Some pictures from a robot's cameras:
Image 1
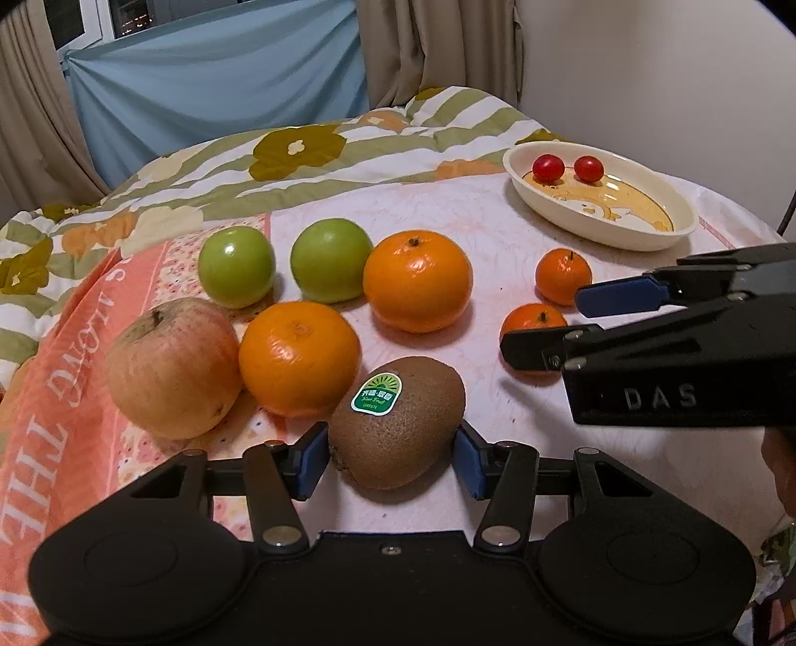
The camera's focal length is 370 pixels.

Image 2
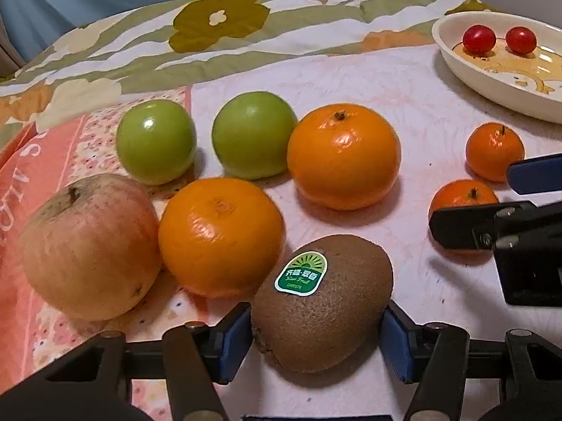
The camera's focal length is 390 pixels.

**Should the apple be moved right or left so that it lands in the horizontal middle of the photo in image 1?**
right

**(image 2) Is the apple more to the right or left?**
left

